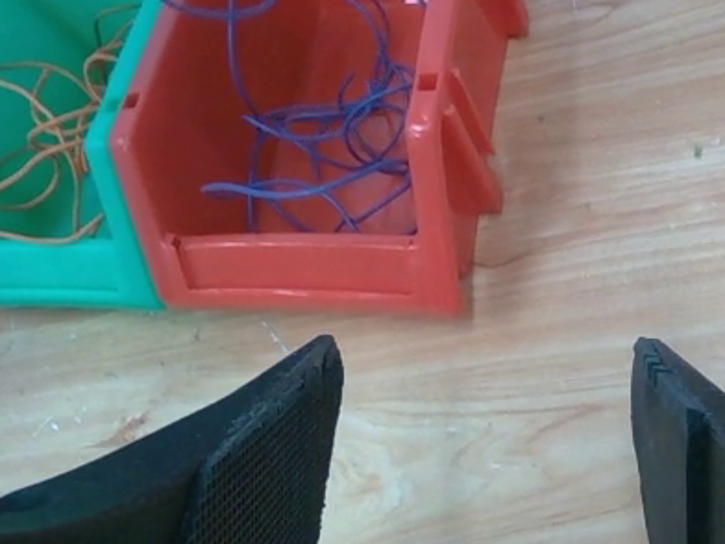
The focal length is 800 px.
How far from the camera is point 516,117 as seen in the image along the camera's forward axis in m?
0.326

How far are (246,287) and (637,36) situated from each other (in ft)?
0.614

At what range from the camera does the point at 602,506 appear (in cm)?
24.5

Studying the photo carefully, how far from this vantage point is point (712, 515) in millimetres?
83

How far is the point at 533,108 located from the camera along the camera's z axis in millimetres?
324

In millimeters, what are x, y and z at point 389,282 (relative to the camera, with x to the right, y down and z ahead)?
(10, 3, 277)

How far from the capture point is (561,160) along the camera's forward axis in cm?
30.7

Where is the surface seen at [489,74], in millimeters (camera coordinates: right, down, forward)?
(52, -81, 323)

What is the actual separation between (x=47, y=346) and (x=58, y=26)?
0.157 metres

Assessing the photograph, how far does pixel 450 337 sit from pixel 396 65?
0.444ft

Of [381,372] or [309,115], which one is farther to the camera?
[309,115]

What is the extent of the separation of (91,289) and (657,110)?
9.15 inches

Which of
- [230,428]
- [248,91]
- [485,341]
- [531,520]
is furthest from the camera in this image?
[248,91]

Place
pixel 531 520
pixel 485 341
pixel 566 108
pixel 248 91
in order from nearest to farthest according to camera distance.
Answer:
pixel 531 520 < pixel 485 341 < pixel 566 108 < pixel 248 91

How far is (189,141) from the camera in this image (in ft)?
1.039

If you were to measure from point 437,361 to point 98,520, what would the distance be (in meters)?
0.226

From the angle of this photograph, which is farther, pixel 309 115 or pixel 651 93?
pixel 309 115

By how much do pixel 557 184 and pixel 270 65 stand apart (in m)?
0.139

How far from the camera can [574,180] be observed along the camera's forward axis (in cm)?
30.1

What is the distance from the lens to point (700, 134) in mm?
285

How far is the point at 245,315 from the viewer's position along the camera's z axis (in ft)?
1.118

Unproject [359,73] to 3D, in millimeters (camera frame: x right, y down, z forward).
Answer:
(0, -90, 367)

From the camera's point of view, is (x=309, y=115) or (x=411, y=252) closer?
(x=411, y=252)
